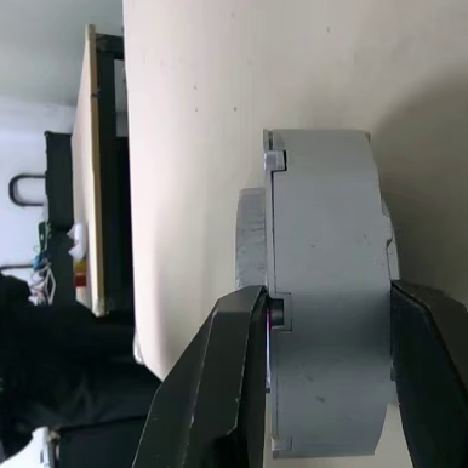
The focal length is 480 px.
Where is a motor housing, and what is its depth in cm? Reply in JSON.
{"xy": [331, 355], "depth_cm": 9.5}
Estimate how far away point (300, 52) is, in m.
0.197
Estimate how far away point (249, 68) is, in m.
0.246
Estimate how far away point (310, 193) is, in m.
0.099
